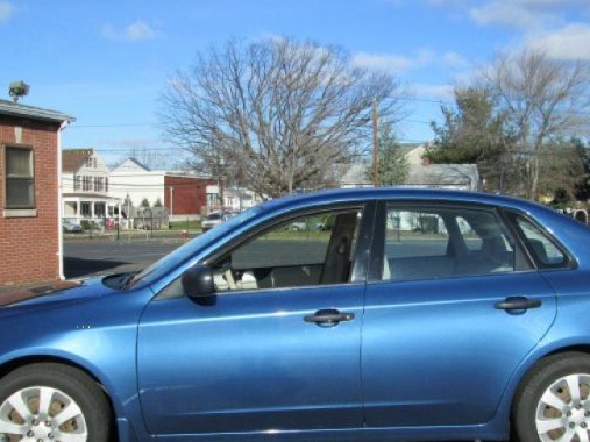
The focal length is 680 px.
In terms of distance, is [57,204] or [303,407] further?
[57,204]

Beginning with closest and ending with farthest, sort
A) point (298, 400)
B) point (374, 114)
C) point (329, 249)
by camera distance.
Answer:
point (298, 400), point (329, 249), point (374, 114)

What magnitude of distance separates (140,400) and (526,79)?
55.3 meters

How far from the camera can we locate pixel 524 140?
186 ft

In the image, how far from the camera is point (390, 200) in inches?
157

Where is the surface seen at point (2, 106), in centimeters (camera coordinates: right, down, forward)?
(-564, -220, 1336)

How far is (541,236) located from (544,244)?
0.05m

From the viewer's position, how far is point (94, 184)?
77.5 meters

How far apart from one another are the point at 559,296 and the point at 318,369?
1.41m

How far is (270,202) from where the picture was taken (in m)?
4.20

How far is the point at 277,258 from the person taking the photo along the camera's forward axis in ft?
15.0

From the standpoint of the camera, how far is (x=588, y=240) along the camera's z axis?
396 cm

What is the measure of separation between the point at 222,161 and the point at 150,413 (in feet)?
129

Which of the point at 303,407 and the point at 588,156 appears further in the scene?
the point at 588,156

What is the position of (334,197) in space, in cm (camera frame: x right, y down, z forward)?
(24, -14, 406)

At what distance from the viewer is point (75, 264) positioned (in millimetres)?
19946

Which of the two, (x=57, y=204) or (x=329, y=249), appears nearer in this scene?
(x=329, y=249)

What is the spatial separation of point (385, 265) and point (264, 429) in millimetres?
1129

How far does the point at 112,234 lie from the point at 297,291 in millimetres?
48447

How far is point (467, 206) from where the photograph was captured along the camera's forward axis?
406 centimetres

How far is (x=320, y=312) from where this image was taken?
3.59 metres

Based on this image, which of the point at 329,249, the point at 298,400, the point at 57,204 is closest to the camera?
the point at 298,400

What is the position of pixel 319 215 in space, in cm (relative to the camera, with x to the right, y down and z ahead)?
(15, -3, 405)
